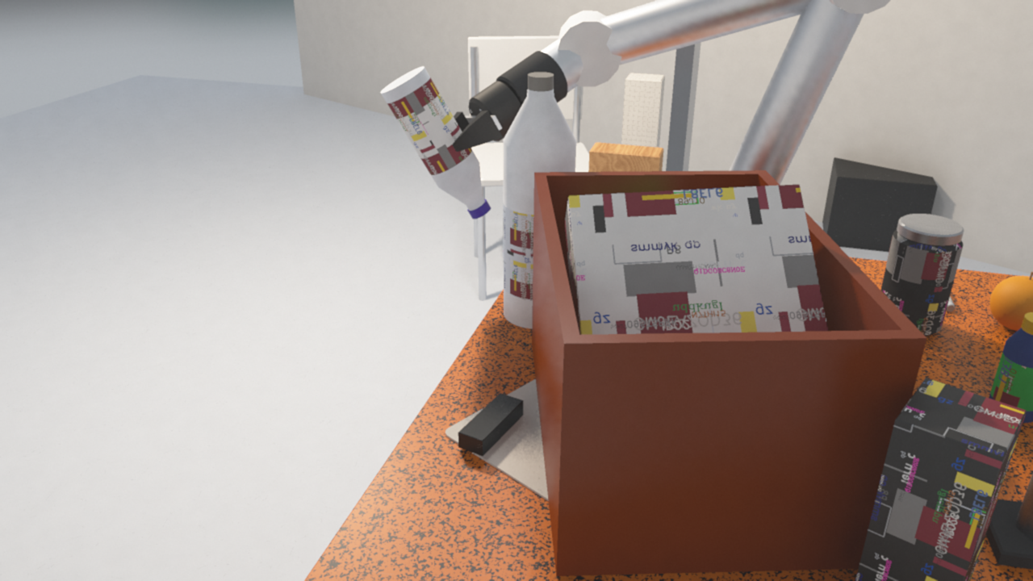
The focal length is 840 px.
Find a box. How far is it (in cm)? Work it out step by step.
Pixel: (692, 261)
Opposite edges: (569, 269), (814, 257)
Apparent size = √((814 - 569)² + (269 - 257)²) = 245 px
Real size ≈ 21.1 cm
Depth = focal length · real size / apparent size = 840 · 21.1 / 245 = 72.3 cm
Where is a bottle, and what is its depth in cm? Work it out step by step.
Pixel: (437, 138)
Opposite edges: (400, 77), (483, 215)
Apparent size = √((483 - 400)² + (215 - 77)²) = 161 px
Real size ≈ 21.4 cm
Depth = focal length · real size / apparent size = 840 · 21.4 / 161 = 111.7 cm
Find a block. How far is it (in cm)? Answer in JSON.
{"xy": [491, 424], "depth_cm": 84.5}
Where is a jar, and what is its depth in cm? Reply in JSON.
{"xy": [923, 268], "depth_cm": 100.7}
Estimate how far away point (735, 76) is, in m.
3.729
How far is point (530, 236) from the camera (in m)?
1.011
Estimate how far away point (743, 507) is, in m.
0.662
